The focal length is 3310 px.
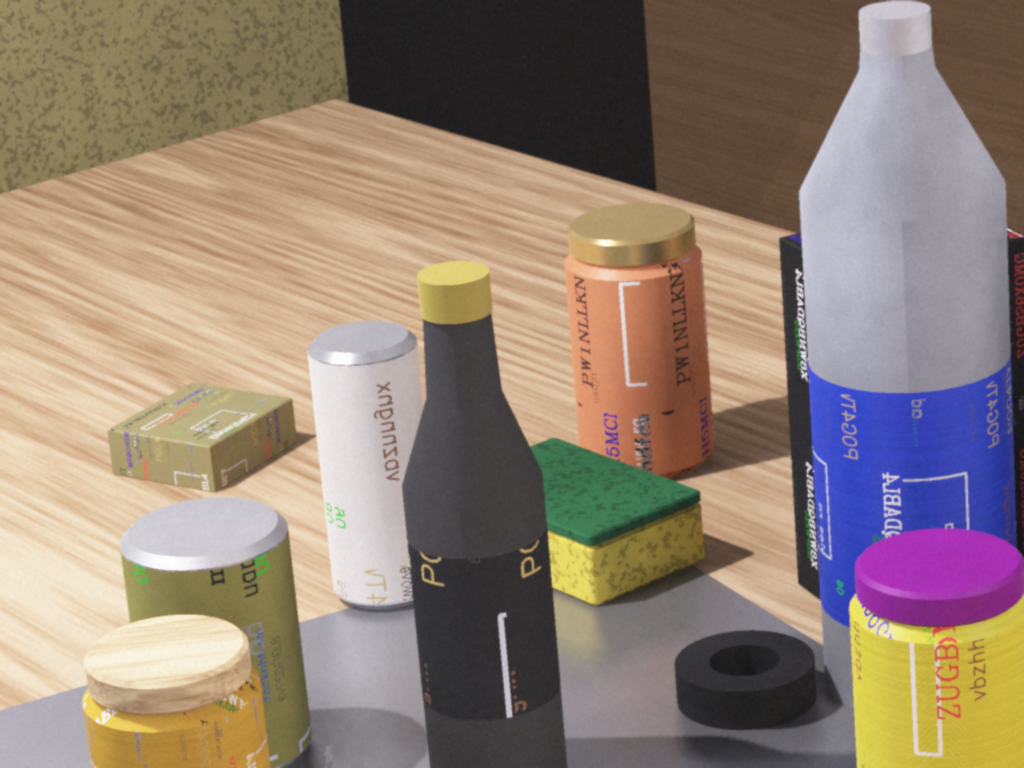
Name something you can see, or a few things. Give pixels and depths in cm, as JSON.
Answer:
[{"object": "bottle", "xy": [903, 319], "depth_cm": 139.8}]

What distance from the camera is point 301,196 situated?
7.449 feet

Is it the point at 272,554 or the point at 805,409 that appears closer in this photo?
the point at 272,554

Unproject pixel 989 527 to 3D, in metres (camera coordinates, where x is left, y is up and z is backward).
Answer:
(-0.208, -0.062, -1.443)

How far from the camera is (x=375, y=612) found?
1.618 m

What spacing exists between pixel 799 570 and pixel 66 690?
0.356 meters

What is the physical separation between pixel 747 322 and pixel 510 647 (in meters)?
0.599

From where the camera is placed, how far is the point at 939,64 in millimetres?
5503

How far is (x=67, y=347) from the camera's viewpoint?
2.019m

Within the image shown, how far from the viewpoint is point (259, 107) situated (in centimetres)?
245.4

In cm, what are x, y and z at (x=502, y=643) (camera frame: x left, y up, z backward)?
(0.4, -10.9, -139.7)

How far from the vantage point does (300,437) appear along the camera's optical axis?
1.847 metres

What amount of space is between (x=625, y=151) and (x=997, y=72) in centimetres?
146.9

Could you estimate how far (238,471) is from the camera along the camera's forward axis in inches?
70.68

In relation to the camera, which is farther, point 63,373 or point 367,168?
point 367,168

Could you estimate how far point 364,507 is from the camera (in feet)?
5.240

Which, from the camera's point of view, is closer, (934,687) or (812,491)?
(934,687)

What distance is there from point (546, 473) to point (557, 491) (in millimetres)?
25
